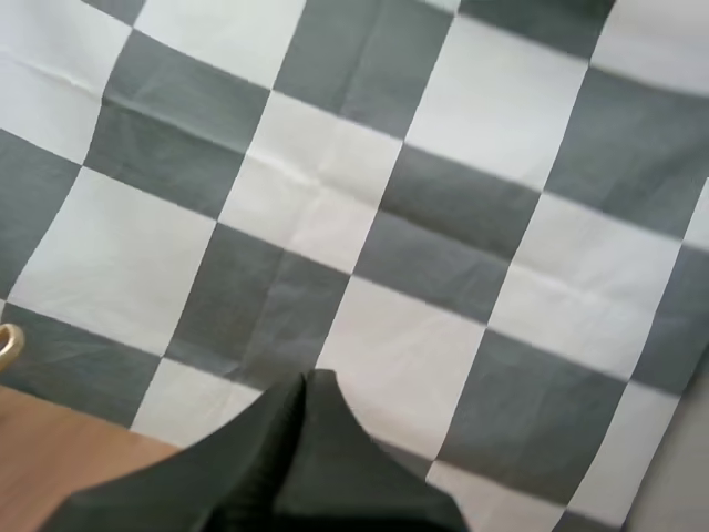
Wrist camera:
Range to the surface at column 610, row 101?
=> Approximately 46.1 cm.
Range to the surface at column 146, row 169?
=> Approximately 45.1 cm.
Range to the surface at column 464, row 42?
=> Approximately 44.6 cm.
